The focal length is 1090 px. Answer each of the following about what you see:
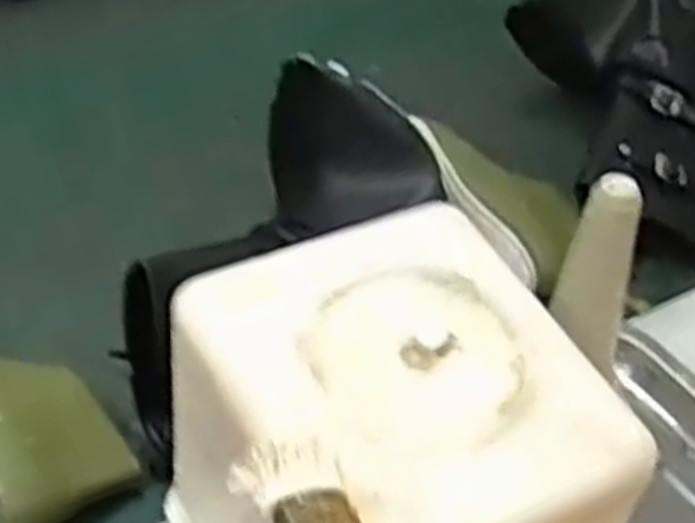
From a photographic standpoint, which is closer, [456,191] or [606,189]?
[606,189]

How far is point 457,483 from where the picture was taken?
356 millimetres

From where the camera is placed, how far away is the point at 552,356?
39.6cm

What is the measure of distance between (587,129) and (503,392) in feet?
1.53

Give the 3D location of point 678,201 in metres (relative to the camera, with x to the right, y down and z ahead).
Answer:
(0.234, -0.043, 0.757)

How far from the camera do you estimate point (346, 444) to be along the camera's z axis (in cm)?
36.7

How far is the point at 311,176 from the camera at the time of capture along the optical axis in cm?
72.9

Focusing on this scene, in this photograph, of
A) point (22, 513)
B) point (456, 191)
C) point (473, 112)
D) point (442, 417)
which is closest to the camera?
point (442, 417)

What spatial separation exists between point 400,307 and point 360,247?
3.0 cm

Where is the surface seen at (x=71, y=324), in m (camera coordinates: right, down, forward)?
(-0.171, 0.041, 0.705)

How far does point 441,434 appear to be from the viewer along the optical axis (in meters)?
0.37

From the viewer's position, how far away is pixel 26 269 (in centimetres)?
72.5

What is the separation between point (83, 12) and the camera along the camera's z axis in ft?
3.35

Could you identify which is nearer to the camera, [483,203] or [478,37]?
[483,203]

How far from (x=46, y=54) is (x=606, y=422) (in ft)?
2.50

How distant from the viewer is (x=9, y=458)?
566 millimetres

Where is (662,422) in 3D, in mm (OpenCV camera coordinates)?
(176, 90, 591)

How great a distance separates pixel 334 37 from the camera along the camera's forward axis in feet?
3.16

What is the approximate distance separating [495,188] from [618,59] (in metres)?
0.17

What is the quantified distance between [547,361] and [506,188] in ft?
1.23

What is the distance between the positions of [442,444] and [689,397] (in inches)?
10.96

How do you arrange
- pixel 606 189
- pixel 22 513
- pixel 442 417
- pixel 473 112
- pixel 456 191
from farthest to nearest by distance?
1. pixel 473 112
2. pixel 456 191
3. pixel 22 513
4. pixel 606 189
5. pixel 442 417
